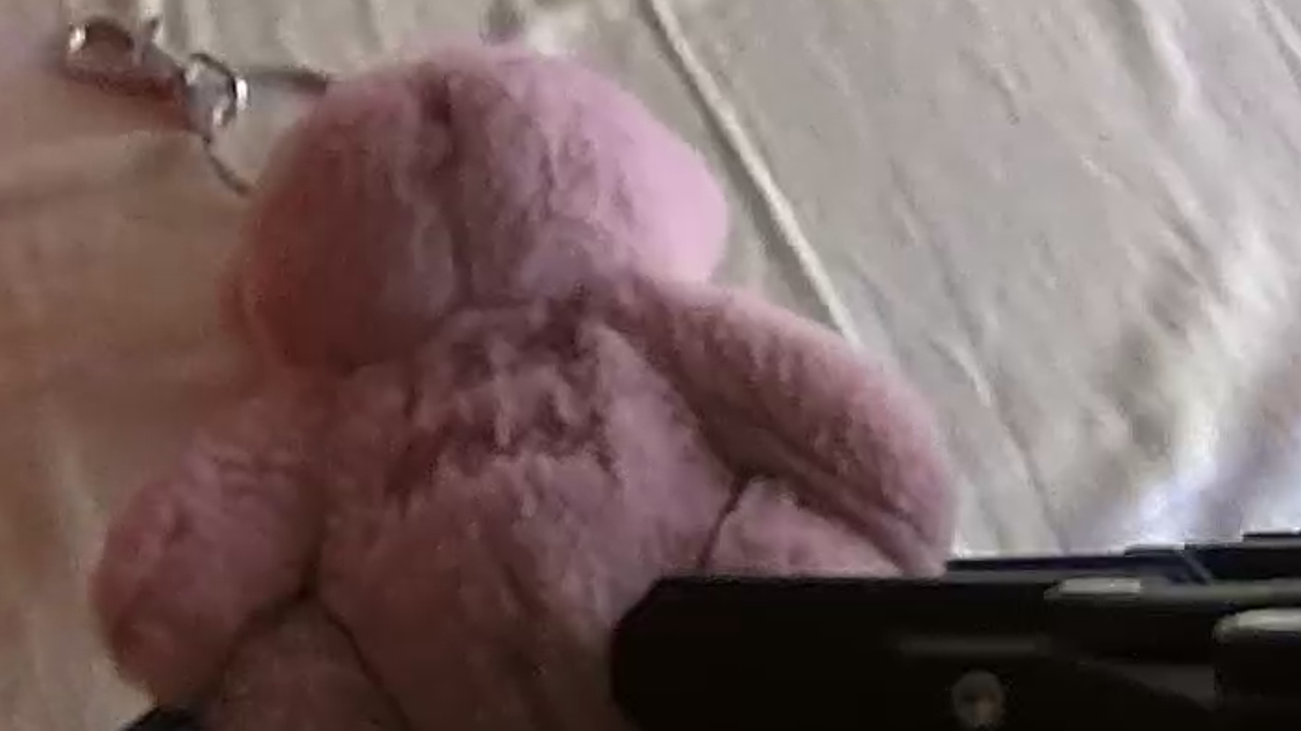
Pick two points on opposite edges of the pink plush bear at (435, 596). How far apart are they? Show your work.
True size ≈ 9.2 cm
Edges: (104, 636), (949, 535)
Apparent size = √((949 - 104)² + (636 - 535)²) = 851 px
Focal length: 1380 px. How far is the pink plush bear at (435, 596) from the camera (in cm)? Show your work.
Distance = focal length × true size / apparent size = 1380 × 9.2 / 851 = 14.9 cm
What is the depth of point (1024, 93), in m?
0.270
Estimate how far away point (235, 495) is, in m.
0.145
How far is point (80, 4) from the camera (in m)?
0.236
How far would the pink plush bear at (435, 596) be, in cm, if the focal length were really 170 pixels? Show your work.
Distance = focal length × true size / apparent size = 170 × 9.2 / 851 = 1.8 cm
